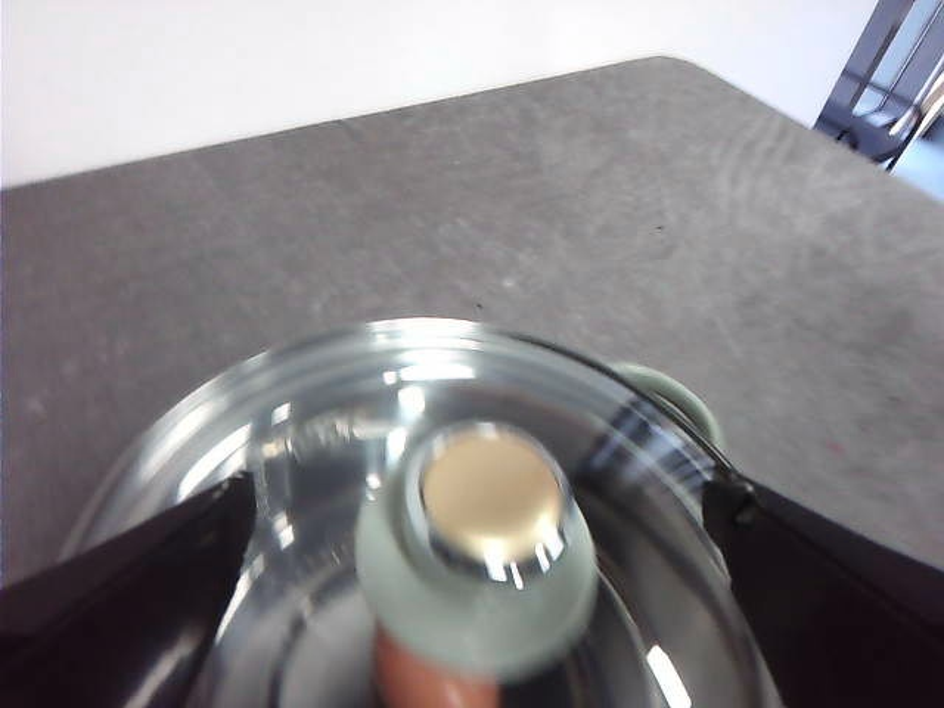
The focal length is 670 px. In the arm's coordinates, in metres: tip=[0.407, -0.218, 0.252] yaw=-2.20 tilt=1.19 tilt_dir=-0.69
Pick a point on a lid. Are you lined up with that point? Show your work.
Lid: at (335, 416)
Going straight down, the gripper lands at: (449, 649)
Offset right in the picture ≈ -0.047 m
Offset up in the picture ≈ 0.102 m
Picture right, in the arm's axes = (cos(yaw), sin(yaw)) = (cos(-2.20), sin(-2.20)) = (-0.589, -0.808)
Picture up, in the arm's axes = (-sin(yaw), cos(yaw)) = (0.808, -0.589)
Move = offset right × picture right + offset up × picture up = -0.047 × (-0.589, -0.808) + 0.102 × (0.808, -0.589) = (0.110, -0.022) m
Goal = tip + move = (0.407, -0.218) + (0.110, -0.022) = (0.517, -0.240) m
Length of the move = √(0.110² + (-0.022)²) = 0.112 m
Lined up (within 0.02 m)? 0.112 ≥ 0.02, so no
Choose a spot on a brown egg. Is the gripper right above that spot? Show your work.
Brown egg: at (410, 682)
Going straight down, the gripper lands at: (449, 649)
Offset right in the picture ≈ -0.008 m
Offset up in the picture ≈ 0.023 m, ignoring height (the point only appears below the landing spot because of the viewpoint)
Picture right, in the arm's axes = (cos(yaw), sin(yaw)) = (cos(-2.20), sin(-2.20)) = (-0.589, -0.808)
Picture up, in the arm's axes = (-sin(yaw), cos(yaw)) = (0.808, -0.589)
Move = offset right × picture right + offset up × picture up = -0.008 × (-0.589, -0.808) + 0.023 × (0.808, -0.589) = (0.023, -0.007) m
Goal = tip + move = (0.407, -0.218) + (0.023, -0.007) = (0.430, -0.225) m
Length of the move = √(0.023² + (-0.007)²) = 0.024 m
Lined up (within 0.02 m)? 0.024 ≥ 0.02, so no
